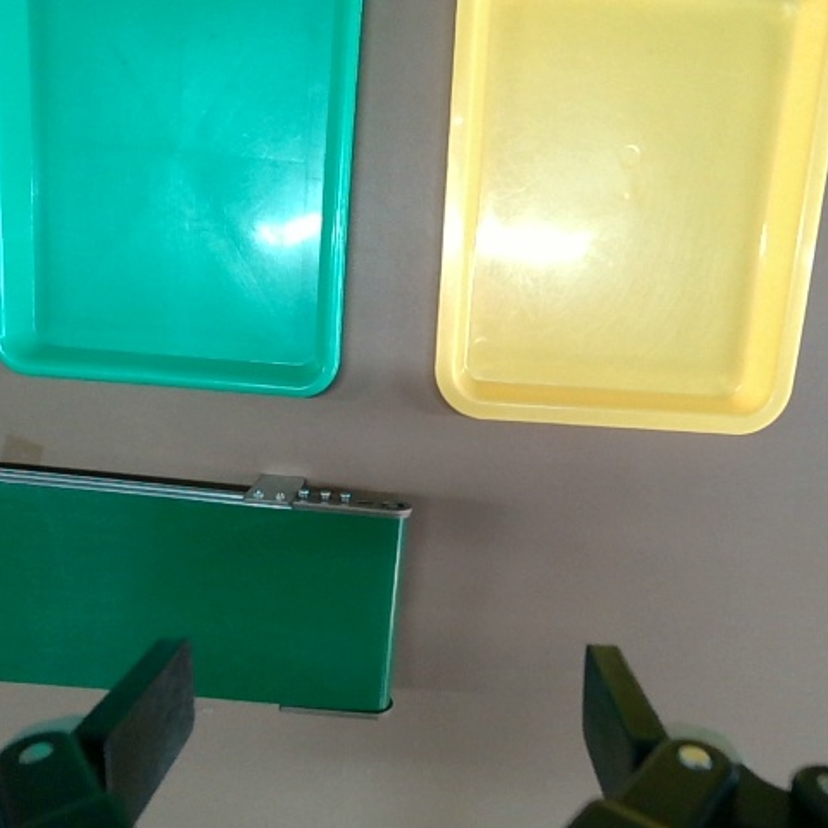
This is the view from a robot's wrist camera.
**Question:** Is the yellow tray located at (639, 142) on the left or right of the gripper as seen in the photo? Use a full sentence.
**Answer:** For alignment with the yellow tray located at (639, 142), the direction of travel is right.

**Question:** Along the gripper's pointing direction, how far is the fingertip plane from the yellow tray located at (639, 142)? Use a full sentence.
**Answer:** Only counting the approach direction, the yellow tray located at (639, 142) is forward of the fingertip plane by 34.6cm.

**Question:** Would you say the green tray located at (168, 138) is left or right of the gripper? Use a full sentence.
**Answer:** Horizontally, the green tray located at (168, 138) is offset from the gripper to the left.

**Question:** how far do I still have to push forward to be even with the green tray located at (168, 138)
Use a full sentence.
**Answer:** The forward offset of the green tray located at (168, 138) from the gripper's fingertips along the approach axis is 34.3cm.

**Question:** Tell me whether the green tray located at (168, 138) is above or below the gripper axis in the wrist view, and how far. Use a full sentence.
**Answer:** The TCP, moving up or down in the tool frame to center on the green tray located at (168, 138), needs to go 22.2cm up.

